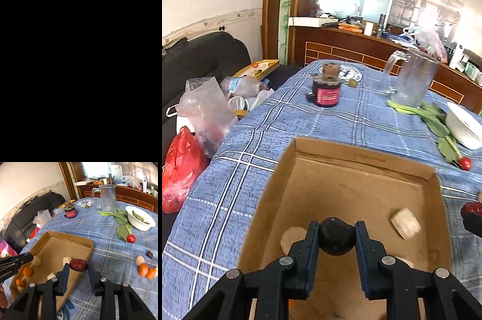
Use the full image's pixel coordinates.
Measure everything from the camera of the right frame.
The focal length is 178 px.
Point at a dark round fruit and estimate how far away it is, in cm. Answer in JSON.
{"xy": [337, 240], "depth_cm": 11.1}
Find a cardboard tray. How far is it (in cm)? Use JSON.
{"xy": [356, 164], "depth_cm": 24.4}
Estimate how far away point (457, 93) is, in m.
0.725
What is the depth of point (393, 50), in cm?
69.2
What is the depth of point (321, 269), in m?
0.166
